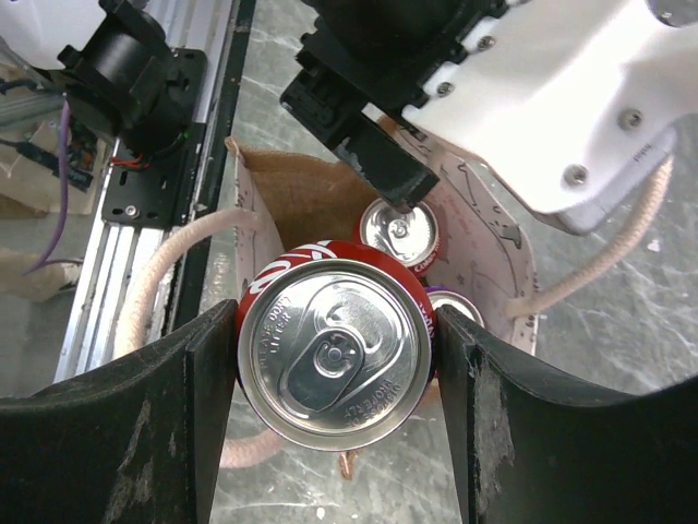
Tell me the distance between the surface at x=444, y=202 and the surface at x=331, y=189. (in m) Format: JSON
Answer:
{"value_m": 0.085}
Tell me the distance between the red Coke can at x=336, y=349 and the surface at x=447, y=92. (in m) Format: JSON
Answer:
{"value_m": 0.094}
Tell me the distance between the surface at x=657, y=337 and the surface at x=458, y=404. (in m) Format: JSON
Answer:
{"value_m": 0.380}
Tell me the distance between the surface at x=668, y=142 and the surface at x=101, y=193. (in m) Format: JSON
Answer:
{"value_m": 0.460}
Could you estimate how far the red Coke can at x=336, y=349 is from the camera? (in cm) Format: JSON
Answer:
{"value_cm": 12.1}
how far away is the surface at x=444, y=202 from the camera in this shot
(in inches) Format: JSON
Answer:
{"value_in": 12.4}
